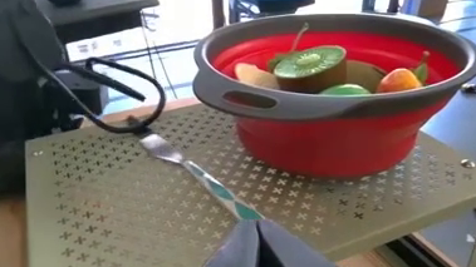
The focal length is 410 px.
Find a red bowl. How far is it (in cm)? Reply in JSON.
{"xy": [319, 134], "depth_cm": 24.6}
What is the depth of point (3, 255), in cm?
46.0
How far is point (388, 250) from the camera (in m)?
0.440
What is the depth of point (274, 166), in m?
0.297
